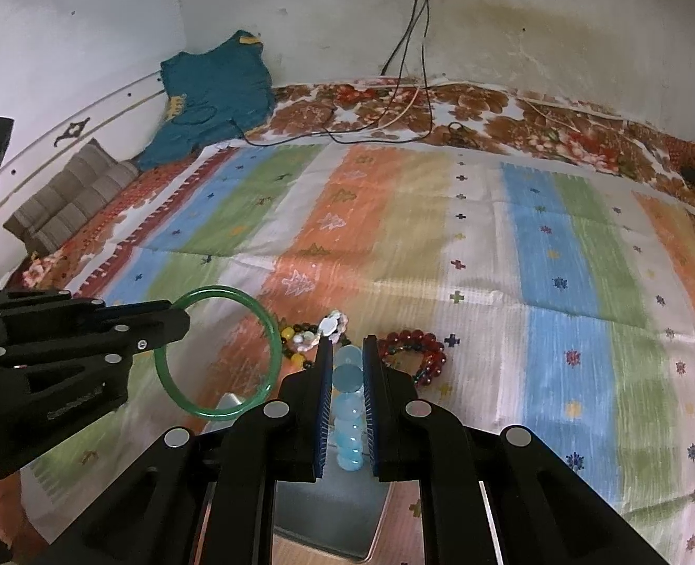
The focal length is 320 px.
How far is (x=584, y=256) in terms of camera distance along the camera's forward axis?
0.376 m

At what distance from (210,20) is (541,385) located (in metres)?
1.416

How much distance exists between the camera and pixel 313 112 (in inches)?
31.86

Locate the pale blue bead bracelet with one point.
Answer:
[348,411]

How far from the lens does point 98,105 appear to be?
675mm

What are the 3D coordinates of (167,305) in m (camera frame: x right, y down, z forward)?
(-0.102, 0.014, 0.162)

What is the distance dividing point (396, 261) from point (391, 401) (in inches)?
12.97

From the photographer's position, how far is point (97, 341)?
0.326ft

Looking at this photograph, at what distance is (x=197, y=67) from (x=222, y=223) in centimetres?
81.2

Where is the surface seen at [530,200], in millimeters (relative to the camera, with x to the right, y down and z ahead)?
(315, -140, 478)

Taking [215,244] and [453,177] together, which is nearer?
[215,244]

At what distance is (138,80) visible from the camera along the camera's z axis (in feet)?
2.571

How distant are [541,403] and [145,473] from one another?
0.315 metres

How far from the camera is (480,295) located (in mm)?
343

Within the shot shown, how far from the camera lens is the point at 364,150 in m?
0.638

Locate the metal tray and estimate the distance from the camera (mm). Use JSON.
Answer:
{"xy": [333, 516], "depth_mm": 210}

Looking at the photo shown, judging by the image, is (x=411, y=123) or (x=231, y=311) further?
(x=411, y=123)

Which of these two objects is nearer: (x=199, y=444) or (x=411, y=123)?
(x=199, y=444)

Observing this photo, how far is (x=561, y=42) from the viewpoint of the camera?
0.563 m
